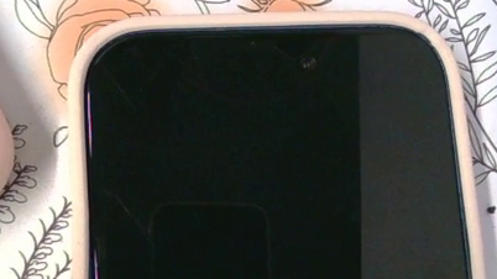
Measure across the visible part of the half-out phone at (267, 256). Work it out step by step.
Physical size ≈ 7.8 cm
Edge pixels: (76, 260), (480, 253)
Size in pixels = √((480 − 76)² + (260 − 253)²) = 404 px
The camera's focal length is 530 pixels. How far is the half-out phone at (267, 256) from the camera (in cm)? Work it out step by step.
Depth = focal length × physical size / size in pixels = 530 × 7.8 / 404 = 10.2 cm
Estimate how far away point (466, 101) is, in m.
0.116
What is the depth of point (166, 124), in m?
0.101
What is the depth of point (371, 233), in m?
0.103
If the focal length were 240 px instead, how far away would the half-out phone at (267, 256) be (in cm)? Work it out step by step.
Depth = focal length × physical size / size in pixels = 240 × 7.8 / 404 = 4.6 cm
